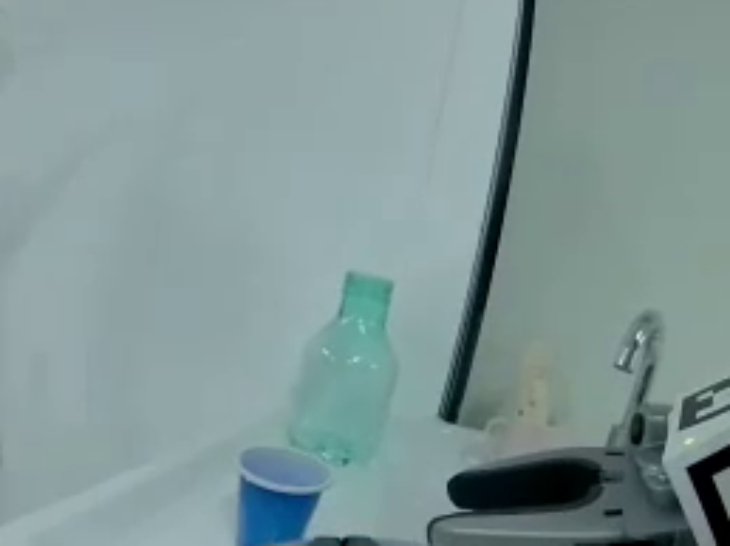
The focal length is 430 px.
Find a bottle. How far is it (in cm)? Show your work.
Position in the image: (346, 377)
Endpoints: (306, 358), (394, 380)
Span in the image = √((394 − 306)² + (380 − 358)²) = 91 px
True span ≈ 11.3 cm
Distance from the camera = focal length × true span ÷ span in the image = 430 × 11.3 ÷ 91 = 53.4 cm
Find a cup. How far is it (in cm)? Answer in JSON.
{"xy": [284, 482], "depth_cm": 31.6}
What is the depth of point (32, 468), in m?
0.926
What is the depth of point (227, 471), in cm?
41.8
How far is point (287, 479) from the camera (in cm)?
31.8
